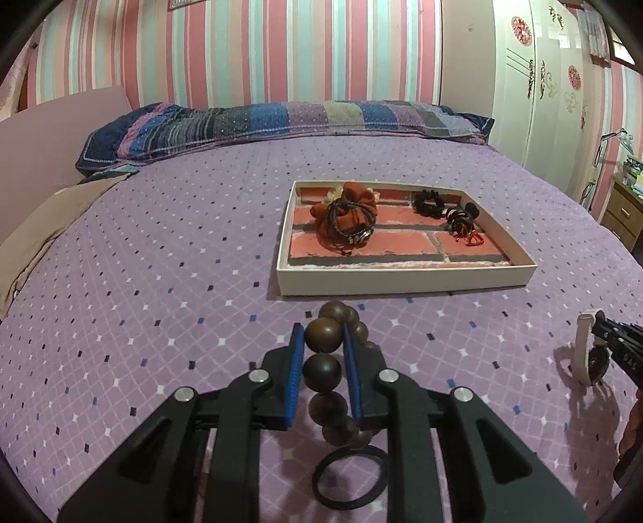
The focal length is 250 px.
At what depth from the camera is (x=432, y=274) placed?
9.16 inches

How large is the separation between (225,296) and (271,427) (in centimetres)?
20.8

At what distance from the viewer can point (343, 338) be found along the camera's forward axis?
0.372 ft

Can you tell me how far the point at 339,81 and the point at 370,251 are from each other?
5.095ft

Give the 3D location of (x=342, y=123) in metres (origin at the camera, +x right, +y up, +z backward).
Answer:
(0.087, 0.596, -0.931)

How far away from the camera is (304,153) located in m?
0.690

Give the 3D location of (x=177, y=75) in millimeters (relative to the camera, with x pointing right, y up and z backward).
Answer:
(-950, 1240, -1067)

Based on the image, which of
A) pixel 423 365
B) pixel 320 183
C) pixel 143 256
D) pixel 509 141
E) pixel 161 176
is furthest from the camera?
pixel 509 141

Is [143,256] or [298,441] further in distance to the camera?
[143,256]

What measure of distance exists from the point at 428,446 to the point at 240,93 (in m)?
1.760

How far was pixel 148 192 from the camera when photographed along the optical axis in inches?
20.41

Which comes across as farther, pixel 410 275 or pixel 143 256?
pixel 143 256

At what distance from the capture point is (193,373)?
17.3 centimetres

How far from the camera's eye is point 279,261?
0.238 meters

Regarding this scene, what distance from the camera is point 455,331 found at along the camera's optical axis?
207 mm

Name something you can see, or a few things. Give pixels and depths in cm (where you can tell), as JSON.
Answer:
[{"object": "bed", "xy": [160, 261], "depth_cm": 29.5}, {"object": "dangling ring pendant", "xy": [350, 478]}, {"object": "wooden bead bracelet", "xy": [324, 367]}, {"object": "tray", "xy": [402, 278], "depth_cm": 23.5}]

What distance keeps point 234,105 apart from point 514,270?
169.9 centimetres

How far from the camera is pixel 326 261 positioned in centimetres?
29.2
